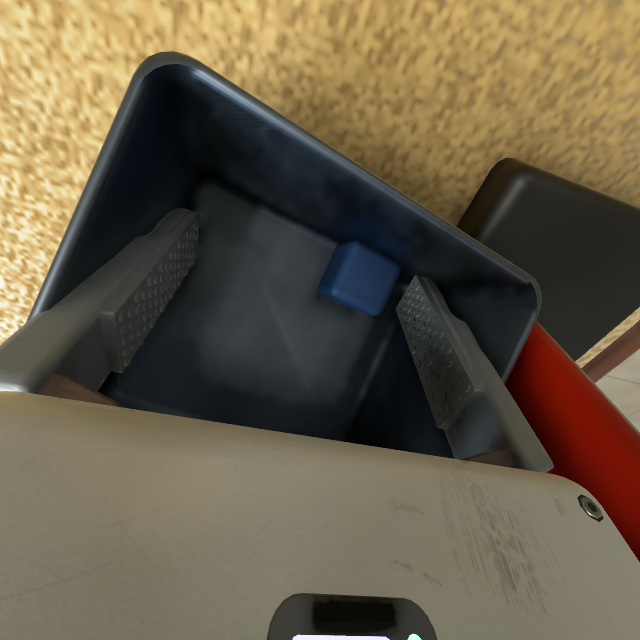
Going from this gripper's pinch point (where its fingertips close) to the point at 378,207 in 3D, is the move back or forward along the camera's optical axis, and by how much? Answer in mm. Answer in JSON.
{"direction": "back", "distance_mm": 50}

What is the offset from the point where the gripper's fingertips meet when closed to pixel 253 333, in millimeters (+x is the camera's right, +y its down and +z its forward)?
(-29, 32, 11)

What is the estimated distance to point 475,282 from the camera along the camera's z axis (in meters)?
0.122

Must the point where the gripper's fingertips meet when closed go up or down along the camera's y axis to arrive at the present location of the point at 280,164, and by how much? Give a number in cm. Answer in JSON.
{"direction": "up", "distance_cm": 2.3}

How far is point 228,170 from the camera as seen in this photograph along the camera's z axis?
12.3 cm

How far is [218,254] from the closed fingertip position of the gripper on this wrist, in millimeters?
44

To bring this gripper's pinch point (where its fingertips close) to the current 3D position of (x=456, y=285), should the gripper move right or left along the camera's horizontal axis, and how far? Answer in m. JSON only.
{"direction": "right", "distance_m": 0.066}

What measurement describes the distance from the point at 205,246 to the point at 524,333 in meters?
0.135

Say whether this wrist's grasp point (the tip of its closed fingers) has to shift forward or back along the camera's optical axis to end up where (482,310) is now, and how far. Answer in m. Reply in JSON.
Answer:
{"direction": "back", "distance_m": 0.022}

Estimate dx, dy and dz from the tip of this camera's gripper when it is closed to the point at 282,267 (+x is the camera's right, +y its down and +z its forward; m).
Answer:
(-0.014, -0.001, 0.010)

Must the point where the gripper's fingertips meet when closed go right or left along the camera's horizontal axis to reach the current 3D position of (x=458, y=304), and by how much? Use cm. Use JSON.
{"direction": "right", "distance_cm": 6.7}

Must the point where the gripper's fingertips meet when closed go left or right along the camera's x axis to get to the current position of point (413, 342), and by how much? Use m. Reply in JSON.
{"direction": "right", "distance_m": 0.046}

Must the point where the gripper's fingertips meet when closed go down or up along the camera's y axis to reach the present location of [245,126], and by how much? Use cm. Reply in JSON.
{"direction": "up", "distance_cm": 2.6}

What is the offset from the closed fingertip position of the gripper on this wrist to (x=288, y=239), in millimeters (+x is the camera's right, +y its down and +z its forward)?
(-11, -15, 9)

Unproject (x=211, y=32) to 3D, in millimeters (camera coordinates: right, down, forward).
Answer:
(-41, -110, 116)

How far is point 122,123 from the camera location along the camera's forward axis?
0.213ft

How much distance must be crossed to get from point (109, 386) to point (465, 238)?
0.158 meters

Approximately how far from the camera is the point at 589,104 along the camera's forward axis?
132 mm

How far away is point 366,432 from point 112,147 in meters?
0.151

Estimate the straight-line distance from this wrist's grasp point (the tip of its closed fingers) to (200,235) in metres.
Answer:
0.052
